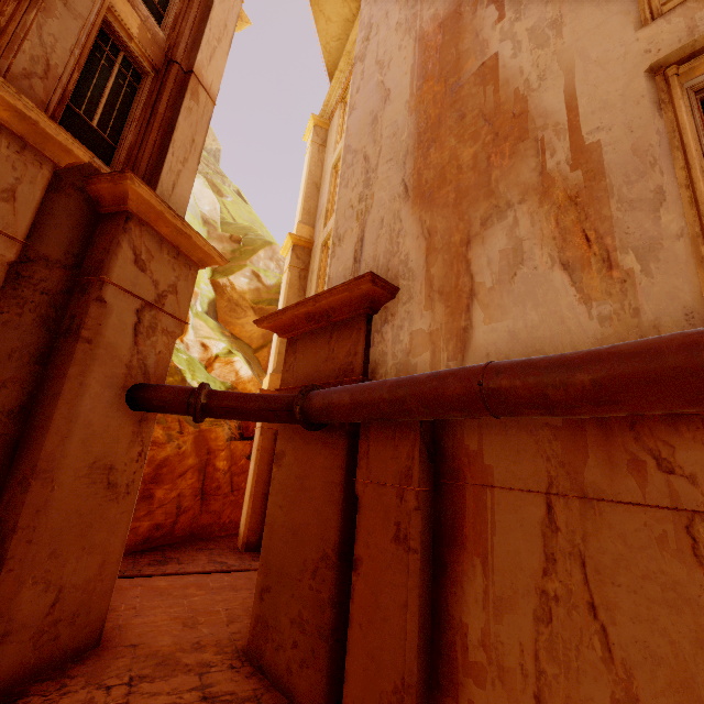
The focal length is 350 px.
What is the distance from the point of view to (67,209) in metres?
5.86

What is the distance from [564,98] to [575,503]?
479 cm

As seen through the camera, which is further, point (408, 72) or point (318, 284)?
point (318, 284)

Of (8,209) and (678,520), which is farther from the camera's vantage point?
(8,209)

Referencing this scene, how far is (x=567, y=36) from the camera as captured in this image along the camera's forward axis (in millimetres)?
4664

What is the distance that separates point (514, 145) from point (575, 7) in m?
1.93

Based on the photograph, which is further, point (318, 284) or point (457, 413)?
point (318, 284)

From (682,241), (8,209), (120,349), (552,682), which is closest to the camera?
(552,682)

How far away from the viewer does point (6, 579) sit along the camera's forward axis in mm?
4629

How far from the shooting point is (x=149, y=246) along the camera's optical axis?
667 centimetres

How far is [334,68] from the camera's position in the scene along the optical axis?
1573 centimetres

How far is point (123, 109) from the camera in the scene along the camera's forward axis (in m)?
7.12

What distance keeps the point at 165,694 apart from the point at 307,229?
15.0m

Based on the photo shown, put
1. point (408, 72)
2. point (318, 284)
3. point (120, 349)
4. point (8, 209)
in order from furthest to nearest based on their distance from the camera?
point (318, 284) > point (408, 72) > point (120, 349) > point (8, 209)

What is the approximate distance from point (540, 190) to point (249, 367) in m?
16.4

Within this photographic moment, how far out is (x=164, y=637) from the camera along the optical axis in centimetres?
622

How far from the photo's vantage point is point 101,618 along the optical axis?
580 centimetres

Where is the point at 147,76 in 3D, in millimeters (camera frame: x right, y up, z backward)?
(-4361, 5889, -7523)

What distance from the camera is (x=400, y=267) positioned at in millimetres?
5809

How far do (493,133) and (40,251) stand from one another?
711cm

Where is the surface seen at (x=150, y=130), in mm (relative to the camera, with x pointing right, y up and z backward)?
(-4193, 4605, -7312)

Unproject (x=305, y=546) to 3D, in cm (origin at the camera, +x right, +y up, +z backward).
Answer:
(-73, -303, -549)

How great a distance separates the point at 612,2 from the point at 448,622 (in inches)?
295
